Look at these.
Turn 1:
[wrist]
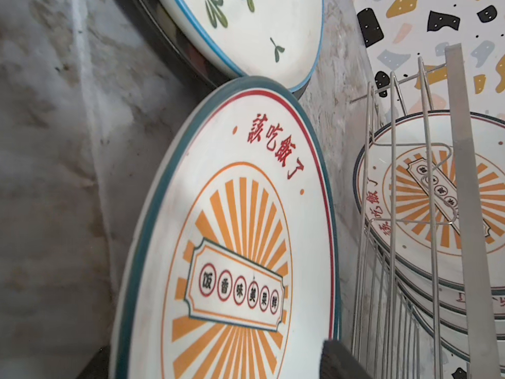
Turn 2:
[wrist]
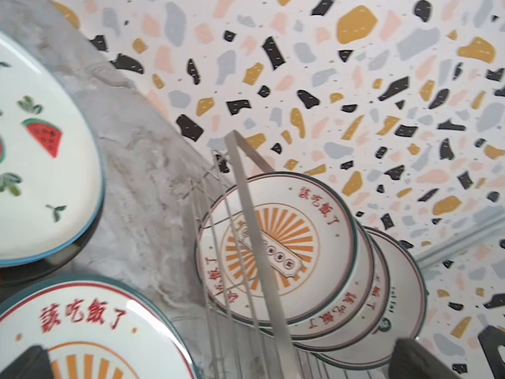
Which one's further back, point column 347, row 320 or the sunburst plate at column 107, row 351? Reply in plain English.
I'd go with point column 347, row 320.
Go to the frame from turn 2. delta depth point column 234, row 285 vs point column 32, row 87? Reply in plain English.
Just about 3.5 inches.
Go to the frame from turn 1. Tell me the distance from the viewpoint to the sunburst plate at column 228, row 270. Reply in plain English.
That's 6.4 inches.
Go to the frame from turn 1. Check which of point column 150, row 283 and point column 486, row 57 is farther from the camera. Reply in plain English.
Looks like point column 486, row 57.
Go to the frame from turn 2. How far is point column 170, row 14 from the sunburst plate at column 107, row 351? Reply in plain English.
Straight line: 17.6 inches.
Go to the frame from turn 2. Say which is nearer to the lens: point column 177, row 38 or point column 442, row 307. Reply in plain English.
Point column 177, row 38, by the look of it.
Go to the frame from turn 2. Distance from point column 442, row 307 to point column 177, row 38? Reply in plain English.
Straight line: 33.4 inches.
